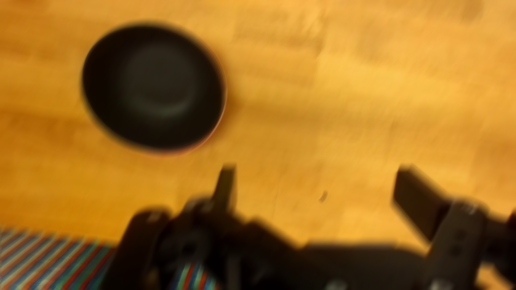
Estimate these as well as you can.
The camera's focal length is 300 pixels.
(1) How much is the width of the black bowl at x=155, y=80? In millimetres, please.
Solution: 196 millimeters
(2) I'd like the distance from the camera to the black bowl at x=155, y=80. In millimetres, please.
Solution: 447 millimeters
